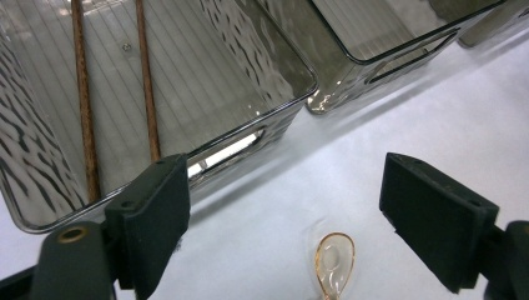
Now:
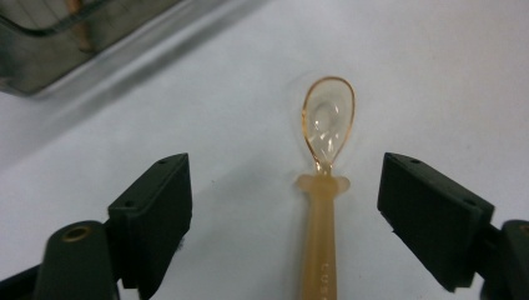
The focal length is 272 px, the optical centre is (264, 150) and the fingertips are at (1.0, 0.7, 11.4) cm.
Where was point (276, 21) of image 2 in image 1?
[296, 181]
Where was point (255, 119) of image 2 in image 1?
[279, 257]
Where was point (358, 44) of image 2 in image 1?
[355, 202]
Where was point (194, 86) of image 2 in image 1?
[234, 229]
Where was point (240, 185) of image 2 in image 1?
out of view
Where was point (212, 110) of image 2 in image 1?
[247, 248]
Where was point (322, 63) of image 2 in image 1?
[329, 213]
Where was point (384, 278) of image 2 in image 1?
out of view
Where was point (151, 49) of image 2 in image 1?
[205, 198]
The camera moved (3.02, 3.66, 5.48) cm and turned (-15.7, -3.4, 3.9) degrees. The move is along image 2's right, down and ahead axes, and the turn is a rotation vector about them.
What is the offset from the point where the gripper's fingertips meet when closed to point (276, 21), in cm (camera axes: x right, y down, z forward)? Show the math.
Match in image 1: (296, 181)
Lens distortion: small
Corrected for the turn = (296, 181) rotated by (15.7, 3.4, -3.9) degrees = (312, 103)
Parallax in y = 103 - 21 = 82 px
Pixels from centre = 103 - 150 = -47 px
Depth = (focal length × move down - pixels from centre × move ahead) / parallax = (272 × 3.66 - (-47) × 5.48) / 82 = (995.52 - (-257.56)) / 82 = 1253.08 / 82 = 15.3 cm
Right of the camera = (x - centre x) × depth / focal length = (276 - 264) × 15.3 / 272 = 0.7 cm
Down from the camera = (y - centre y) × depth / focal length = (21 - 150) × 15.3 / 272 = -7.3 cm
From the fingertips = (right, down, depth) - fingertips = (0.7, -7.3, 15.3) - (1.0, 0.7, 11.4) = (-0.3, -8.0, 3.9) cm
Is that point where the fingertips would close? no
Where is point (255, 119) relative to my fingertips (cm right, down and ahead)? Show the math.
Match in image 1: (279, 257)
Lens distortion: small
Corrected for the turn = (279, 257) rotated by (15.7, 3.4, -3.9) degrees = (298, 176)
Parallax in y = 176 - 119 = 57 px
Pixels from centre = 176 - 150 = 26 px
Depth = (focal length × move down - pixels from centre × move ahead) / parallax = (272 × 3.66 - 26 × 5.48) / 57 = (995.52 - 142.48) / 57 = 853.04 / 57 = 15.0 cm
Right of the camera = (x - centre x) × depth / focal length = (255 - 264) × 15.0 / 272 = -0.5 cm
Down from the camera = (y - centre y) × depth / focal length = (119 - 150) × 15.0 / 272 = -1.7 cm
From the fingertips = (right, down, depth) - fingertips = (-0.5, -1.7, 15.0) - (1.0, 0.7, 11.4) = (-1.5, -2.4, 3.6) cm
Is that point where the fingertips would close? no
